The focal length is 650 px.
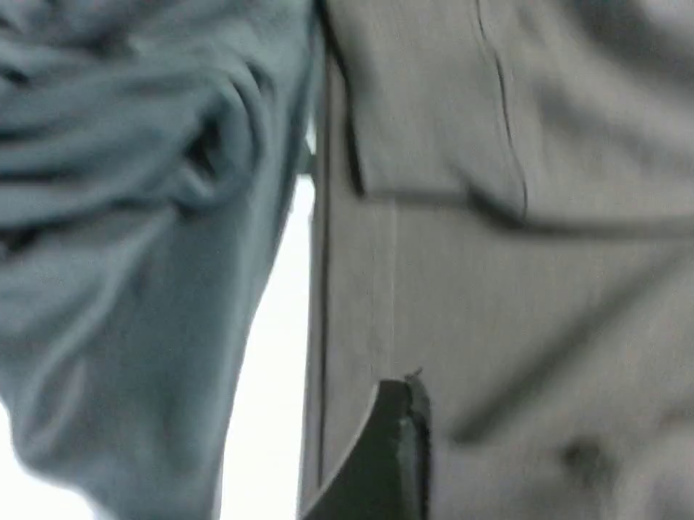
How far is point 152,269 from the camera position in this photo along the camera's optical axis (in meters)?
0.172

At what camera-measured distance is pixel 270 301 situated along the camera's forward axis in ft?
0.638

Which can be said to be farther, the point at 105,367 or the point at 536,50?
the point at 536,50

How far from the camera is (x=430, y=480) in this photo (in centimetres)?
18.9

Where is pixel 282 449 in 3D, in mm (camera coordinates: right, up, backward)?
(-18, -54, -185)

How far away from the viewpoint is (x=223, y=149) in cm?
17.8

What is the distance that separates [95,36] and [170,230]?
0.164ft

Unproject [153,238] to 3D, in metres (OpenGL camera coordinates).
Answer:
(-0.051, 0.006, -0.174)

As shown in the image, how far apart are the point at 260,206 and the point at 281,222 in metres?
0.016

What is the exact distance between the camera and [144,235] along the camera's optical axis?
173mm

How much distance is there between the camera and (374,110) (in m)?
0.205

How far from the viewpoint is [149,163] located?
0.550 ft

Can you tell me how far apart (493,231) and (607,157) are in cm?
5.0

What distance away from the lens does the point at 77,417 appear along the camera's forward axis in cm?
16.8

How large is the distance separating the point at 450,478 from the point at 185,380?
0.082 metres

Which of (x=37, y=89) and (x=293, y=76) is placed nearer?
(x=37, y=89)

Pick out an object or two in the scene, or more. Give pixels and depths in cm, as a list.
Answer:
- fabric (583,216): 21.3 cm
